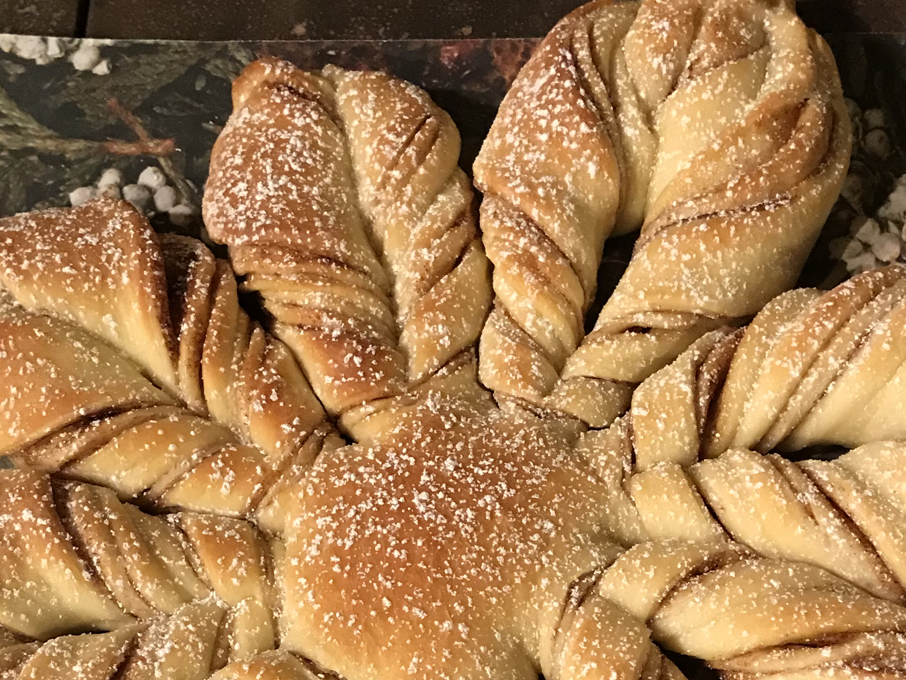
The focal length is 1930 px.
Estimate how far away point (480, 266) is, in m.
0.474
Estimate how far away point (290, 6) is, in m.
0.550
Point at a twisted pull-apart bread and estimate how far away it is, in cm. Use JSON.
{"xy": [489, 615], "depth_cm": 43.2}
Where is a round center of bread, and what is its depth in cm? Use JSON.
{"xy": [440, 562], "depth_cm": 43.4}
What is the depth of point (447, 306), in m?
0.465
